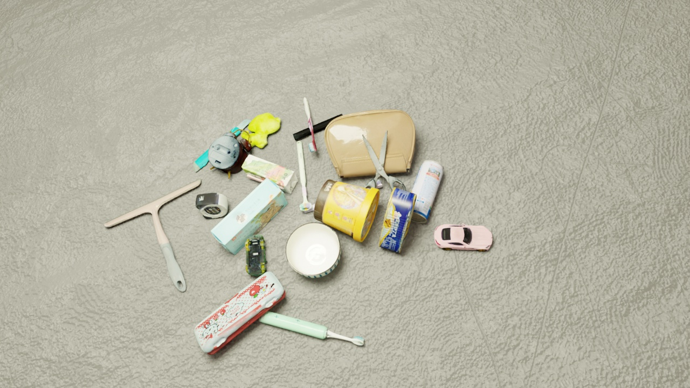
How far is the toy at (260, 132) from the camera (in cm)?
121.4
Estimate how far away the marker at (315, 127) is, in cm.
120.4
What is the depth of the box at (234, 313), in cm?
101.5
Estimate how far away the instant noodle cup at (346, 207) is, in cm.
105.8
